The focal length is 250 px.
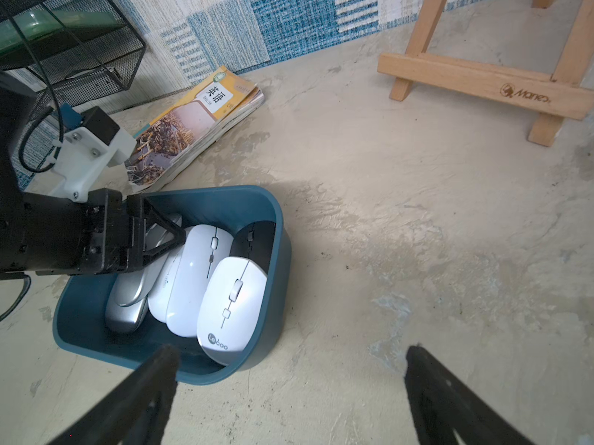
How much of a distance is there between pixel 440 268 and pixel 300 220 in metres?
0.148

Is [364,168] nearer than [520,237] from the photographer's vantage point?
No

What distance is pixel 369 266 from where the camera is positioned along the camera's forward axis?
0.810 feet

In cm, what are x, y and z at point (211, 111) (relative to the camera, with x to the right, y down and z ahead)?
(-15.6, -18.8, 44.9)

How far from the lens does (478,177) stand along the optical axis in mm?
254

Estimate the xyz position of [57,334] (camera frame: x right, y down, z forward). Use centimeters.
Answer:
(-23.4, 10.2, 23.9)

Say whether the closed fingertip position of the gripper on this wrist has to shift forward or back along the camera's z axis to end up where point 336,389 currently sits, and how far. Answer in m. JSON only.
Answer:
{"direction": "forward", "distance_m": 0.113}

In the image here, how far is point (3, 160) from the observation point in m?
0.154

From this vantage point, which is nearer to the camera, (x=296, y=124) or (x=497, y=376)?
(x=497, y=376)

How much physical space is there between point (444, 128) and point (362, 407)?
28.2 cm

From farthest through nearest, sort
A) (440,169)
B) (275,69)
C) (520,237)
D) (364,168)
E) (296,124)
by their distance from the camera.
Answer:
(275,69)
(296,124)
(364,168)
(440,169)
(520,237)

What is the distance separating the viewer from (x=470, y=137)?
27.7cm

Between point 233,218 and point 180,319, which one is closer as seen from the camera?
point 180,319

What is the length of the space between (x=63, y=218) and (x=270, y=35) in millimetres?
454

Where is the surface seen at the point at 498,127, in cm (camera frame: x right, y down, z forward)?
(21.6, -9.6, 27.3)

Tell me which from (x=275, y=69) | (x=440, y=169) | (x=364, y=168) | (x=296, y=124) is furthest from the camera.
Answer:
(x=275, y=69)

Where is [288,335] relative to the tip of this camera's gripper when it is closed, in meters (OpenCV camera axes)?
(-0.007, 0.050, 0.145)

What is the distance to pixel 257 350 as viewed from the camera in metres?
0.189

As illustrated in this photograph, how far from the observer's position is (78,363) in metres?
0.300

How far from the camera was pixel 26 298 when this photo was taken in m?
0.389

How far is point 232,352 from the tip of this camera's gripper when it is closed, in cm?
13.8

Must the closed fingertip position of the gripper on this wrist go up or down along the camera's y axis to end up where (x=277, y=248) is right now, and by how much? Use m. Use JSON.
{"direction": "up", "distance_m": 0.030}

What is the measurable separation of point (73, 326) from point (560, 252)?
459mm

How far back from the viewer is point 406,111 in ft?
1.060

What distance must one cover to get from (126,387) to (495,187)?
1.001 feet

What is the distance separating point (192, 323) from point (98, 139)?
0.192 meters

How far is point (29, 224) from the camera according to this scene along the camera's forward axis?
18.1 centimetres
